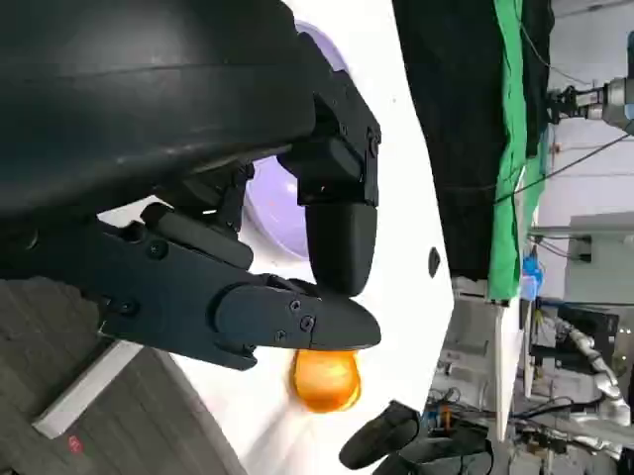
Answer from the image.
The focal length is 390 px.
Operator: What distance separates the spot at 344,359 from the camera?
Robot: I'd estimate 37.0cm.
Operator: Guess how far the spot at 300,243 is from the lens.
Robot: That's 34.8cm.
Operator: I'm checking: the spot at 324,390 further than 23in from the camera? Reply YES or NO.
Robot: NO
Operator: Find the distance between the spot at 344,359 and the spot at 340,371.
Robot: approx 1.1cm
